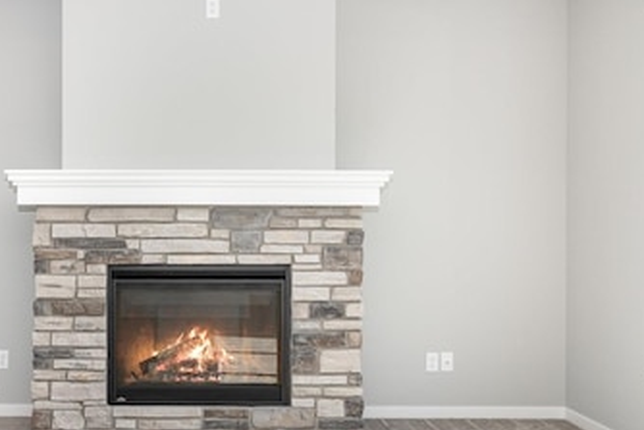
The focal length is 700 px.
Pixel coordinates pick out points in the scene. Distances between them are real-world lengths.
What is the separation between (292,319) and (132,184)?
1.05 m

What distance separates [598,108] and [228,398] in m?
2.50

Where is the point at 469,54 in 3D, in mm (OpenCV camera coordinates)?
(857, -934, 4169)

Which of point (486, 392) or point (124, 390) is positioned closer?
point (124, 390)

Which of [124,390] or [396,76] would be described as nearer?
[124,390]

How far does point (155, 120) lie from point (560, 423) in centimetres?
283

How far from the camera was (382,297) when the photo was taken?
13.5ft

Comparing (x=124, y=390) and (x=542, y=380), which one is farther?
(x=542, y=380)

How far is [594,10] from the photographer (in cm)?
393

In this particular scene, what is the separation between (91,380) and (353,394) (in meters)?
1.33

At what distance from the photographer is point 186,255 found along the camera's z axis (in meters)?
3.53

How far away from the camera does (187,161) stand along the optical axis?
362 centimetres

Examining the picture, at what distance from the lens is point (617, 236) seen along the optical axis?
3.70 m

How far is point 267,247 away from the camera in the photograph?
3.55m

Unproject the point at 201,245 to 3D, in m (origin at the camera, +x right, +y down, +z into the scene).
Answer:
(-0.62, 0.16, 3.53)

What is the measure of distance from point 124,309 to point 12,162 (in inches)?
47.7

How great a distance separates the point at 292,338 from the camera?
3.54 metres

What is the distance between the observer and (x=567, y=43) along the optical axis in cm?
421

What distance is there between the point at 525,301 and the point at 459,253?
18.9 inches

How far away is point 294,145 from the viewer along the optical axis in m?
3.66

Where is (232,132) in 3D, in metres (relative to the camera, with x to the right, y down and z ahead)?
(-0.47, -0.43, 3.64)
